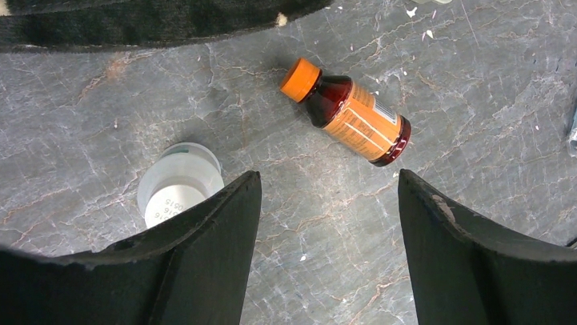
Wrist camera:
In the photo, the white round container seen at (x=182, y=180) is found to the left of the gripper.
The forward distance from the fingertips along the approach axis to the orange-capped bottle seen at (x=347, y=112) is 3.3 in.
From the lens, the orange cap seen at (x=300, y=80) is about 9.3 in away.
